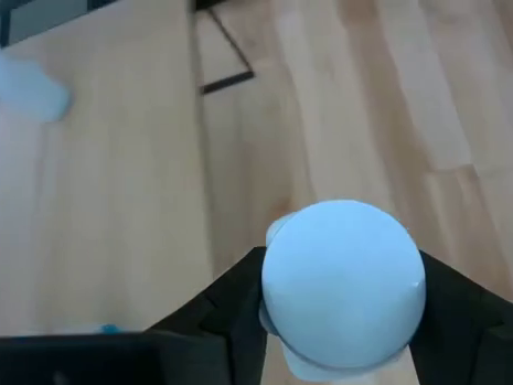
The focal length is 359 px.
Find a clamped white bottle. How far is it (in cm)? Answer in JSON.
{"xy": [342, 282], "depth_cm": 8.4}
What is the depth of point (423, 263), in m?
0.09
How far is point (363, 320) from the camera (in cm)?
8.3
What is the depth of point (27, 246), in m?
0.27
